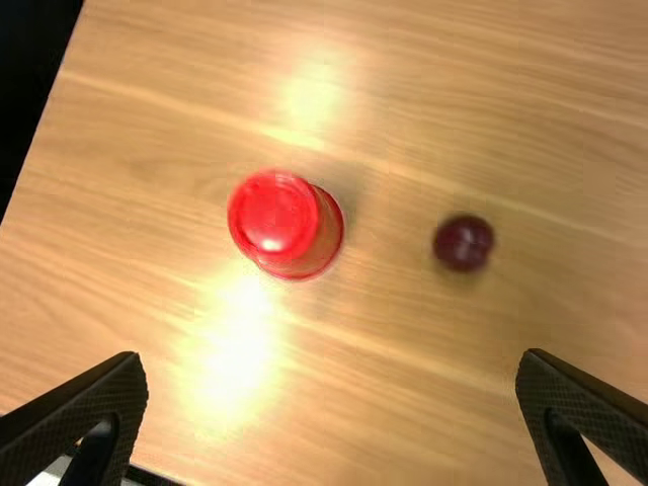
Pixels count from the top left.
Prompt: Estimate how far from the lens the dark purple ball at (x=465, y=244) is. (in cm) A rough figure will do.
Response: Somewhere near 32 cm.

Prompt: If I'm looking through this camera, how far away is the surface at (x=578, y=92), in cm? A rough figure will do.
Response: Its depth is about 37 cm.

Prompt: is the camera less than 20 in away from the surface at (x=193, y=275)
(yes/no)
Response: Yes.

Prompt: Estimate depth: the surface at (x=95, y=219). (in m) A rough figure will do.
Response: 0.38 m.

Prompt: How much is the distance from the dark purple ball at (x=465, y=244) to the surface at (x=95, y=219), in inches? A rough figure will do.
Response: It comes to 14 in.

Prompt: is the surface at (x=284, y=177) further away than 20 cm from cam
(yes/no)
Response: Yes.

